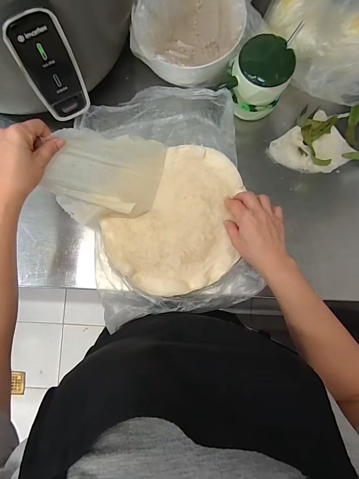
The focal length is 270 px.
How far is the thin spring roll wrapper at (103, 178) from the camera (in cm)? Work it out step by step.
Edges: (40, 182), (160, 181)
Physical size ≈ 19.2 cm
Size in pixels = √((160 - 40)² + (182 - 181)²) = 120 px
Distance from the camera = focal length × physical size / size in pixels = 270 × 19.2 / 120 = 43.2 cm
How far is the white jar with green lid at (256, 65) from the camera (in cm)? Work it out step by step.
Edges: (302, 22), (244, 120)
Physical size ≈ 19.1 cm
Size in pixels = √((302 - 244)² + (120 - 22)²) = 114 px
Distance from the camera = focal length × physical size / size in pixels = 270 × 19.1 / 114 = 45.2 cm
